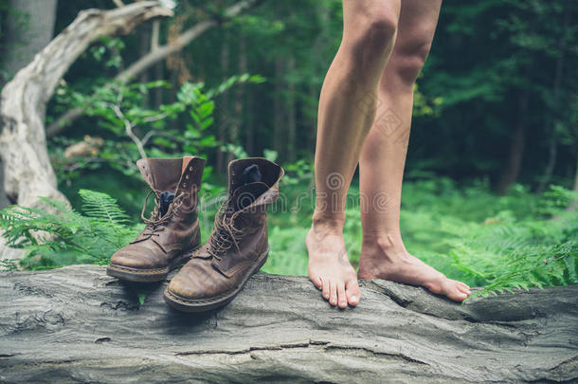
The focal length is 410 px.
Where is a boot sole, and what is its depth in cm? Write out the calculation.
Location: (214, 301)
Endpoints: (174, 308), (266, 260)
Apparent size = √((266 - 174)² + (308 - 260)²) = 104 px
Real size ≈ 17.8 cm
Depth = focal length × real size / apparent size = 410 × 17.8 / 104 = 70.2 cm
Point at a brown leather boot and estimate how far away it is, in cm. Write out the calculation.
Location: (230, 241)
Endpoints: (192, 311), (270, 161)
Apparent size = √((270 - 192)² + (311 - 161)²) = 169 px
Real size ≈ 32.1 cm
Depth = focal length × real size / apparent size = 410 × 32.1 / 169 = 77.9 cm
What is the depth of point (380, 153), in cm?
89.4
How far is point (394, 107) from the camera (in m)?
0.896
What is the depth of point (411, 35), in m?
0.872
